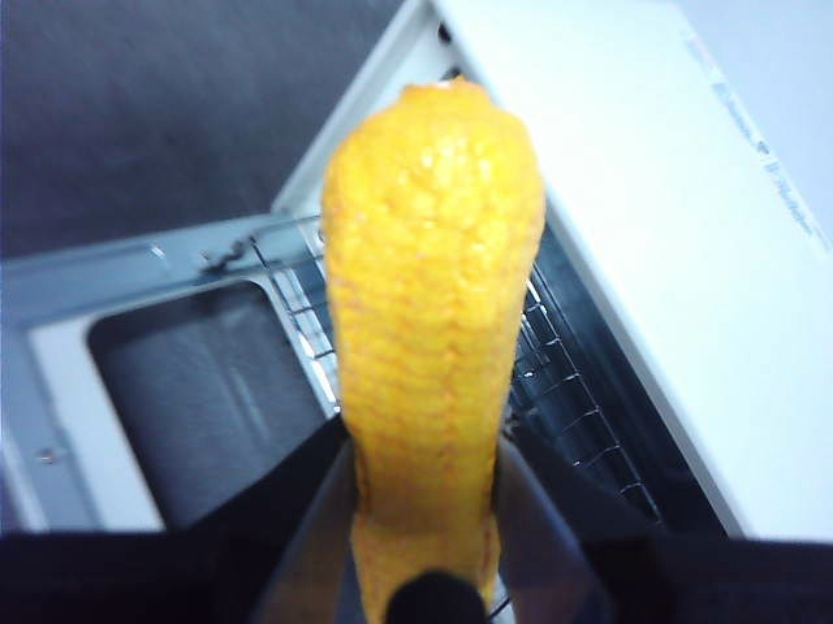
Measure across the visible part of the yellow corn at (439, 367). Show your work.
Physical size ≈ 8.6 cm
Endpoints: (428, 86), (448, 570)
Size in pixels = √((448 − 428)² + (570 − 86)²) = 484 px
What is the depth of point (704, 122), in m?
0.296
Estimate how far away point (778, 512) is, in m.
0.199
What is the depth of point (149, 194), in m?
0.332
